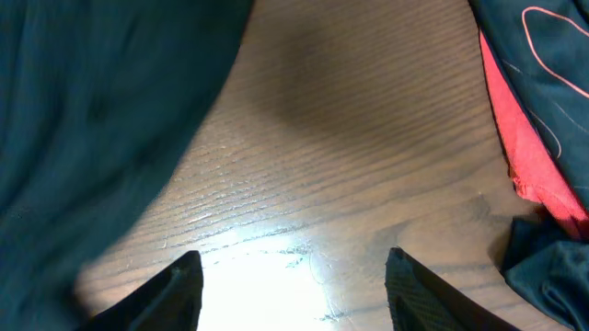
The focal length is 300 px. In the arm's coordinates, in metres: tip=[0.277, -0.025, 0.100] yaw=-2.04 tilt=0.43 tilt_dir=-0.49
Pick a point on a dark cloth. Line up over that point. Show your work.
Dark cloth: at (545, 269)
Going straight down, the gripper lands at: (290, 214)
Offset right in the picture ≈ 0.167 m
Offset up in the picture ≈ -0.034 m
Picture right, in the arm's axes = (cos(yaw), sin(yaw)) = (cos(-2.04), sin(-2.04)) = (-0.452, -0.892)
Picture up, in the arm's axes = (-sin(yaw), cos(yaw)) = (0.892, -0.452)
Move = offset right × picture right + offset up × picture up = 0.167 × (-0.452, -0.892) + (-0.034) × (0.892, -0.452) = (-0.106, -0.134) m
Target = tip + move = (0.277, -0.025) + (-0.106, -0.134) = (0.171, -0.159) m
Distance to move = √((-0.106)² + (-0.134)²) = 0.171 m
Lined up before moving (within 0.02 m)? 0.171 ≥ 0.02, so no
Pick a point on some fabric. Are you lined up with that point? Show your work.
Fabric: at (543, 188)
Going straight down, the gripper lands at: (290, 214)
Offset right in the picture ≈ 0.166 m
Offset up in the picture ≈ 0.020 m
Picture right, in the arm's axes = (cos(yaw), sin(yaw)) = (cos(-2.04), sin(-2.04)) = (-0.452, -0.892)
Picture up, in the arm's axes = (-sin(yaw), cos(yaw)) = (0.892, -0.452)
Move = offset right × picture right + offset up × picture up = 0.166 × (-0.452, -0.892) + 0.020 × (0.892, -0.452) = (-0.057, -0.157) m
Target = tip + move = (0.277, -0.025) + (-0.057, -0.157) = (0.220, -0.182) m
Distance to move = √((-0.057)² + (-0.157)²) = 0.167 m
Lined up (within 0.02 m)? 0.167 ≥ 0.02, so no
